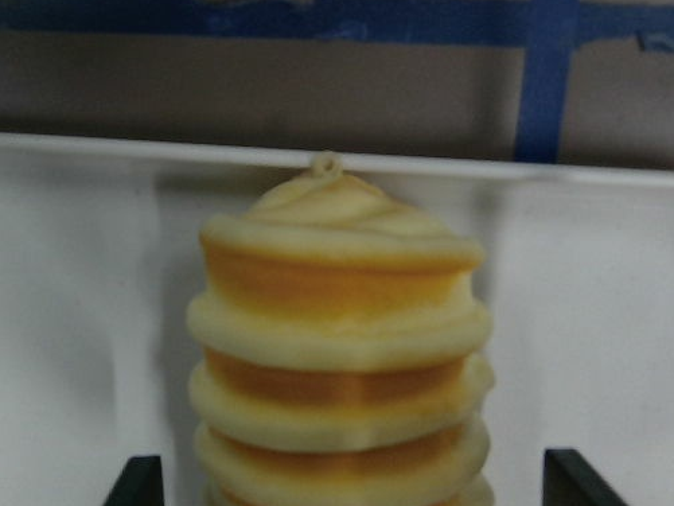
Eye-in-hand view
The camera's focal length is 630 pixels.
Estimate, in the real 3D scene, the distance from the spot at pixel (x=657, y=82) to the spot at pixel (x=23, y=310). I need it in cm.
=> Roughly 16.1 cm
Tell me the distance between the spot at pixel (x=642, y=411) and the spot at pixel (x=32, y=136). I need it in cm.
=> Roughly 16.4 cm
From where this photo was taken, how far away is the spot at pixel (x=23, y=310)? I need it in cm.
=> Roughly 15.8 cm
